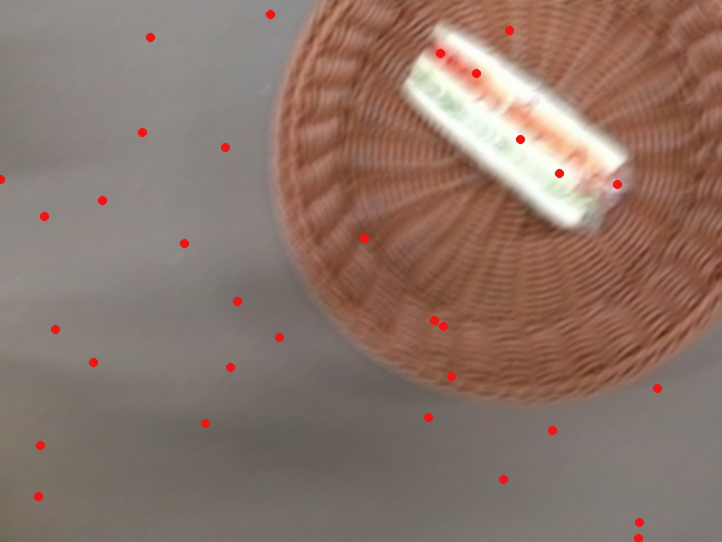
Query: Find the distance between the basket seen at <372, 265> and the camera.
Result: Approximately 24.2 inches.
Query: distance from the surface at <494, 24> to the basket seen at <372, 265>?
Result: 6.5 inches or so.
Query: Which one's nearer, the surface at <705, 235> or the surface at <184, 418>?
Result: Looks like the surface at <705, 235>.
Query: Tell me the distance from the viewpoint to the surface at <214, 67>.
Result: Around 24.3 inches.
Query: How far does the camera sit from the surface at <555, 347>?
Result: Estimated at 24.0 inches.
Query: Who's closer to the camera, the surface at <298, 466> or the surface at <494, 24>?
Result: The surface at <494, 24> is closest.
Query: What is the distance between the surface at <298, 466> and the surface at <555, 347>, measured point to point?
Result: Somewhere around 7.7 inches.
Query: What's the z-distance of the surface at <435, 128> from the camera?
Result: Its depth is about 23.5 inches.
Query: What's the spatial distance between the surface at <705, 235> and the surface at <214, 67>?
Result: Straight line: 12.5 inches.
